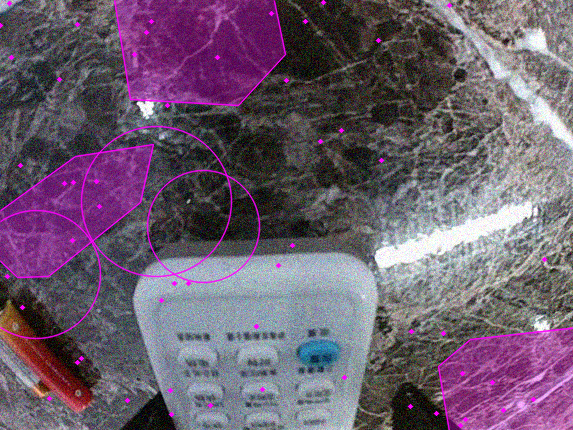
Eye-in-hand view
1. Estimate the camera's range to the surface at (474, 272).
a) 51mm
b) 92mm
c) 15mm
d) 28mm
b
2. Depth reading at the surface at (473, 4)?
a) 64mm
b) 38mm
a
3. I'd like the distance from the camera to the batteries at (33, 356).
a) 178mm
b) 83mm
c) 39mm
b
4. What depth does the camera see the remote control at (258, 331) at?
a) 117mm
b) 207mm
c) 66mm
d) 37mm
c
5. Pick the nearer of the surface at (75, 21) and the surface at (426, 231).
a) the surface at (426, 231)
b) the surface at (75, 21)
b
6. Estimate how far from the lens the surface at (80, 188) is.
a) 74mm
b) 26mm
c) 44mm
a
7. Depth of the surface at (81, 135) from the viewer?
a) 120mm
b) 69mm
b
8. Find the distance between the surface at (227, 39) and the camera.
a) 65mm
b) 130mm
a
